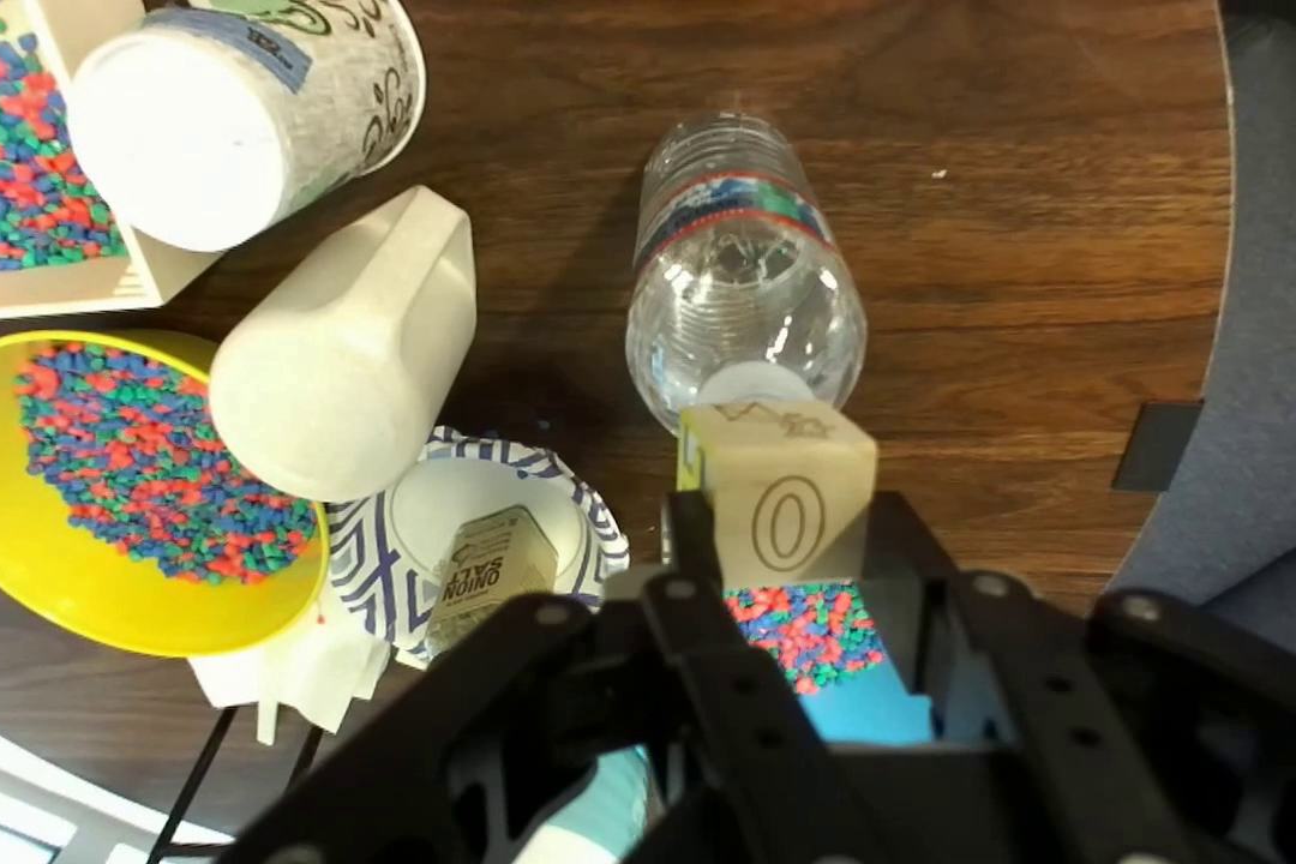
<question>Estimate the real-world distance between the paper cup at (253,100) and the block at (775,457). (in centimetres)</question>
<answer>18.4</answer>
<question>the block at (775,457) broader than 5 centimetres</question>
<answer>no</answer>
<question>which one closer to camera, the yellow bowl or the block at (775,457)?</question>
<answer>block</answer>
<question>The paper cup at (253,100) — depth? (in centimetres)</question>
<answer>24.3</answer>
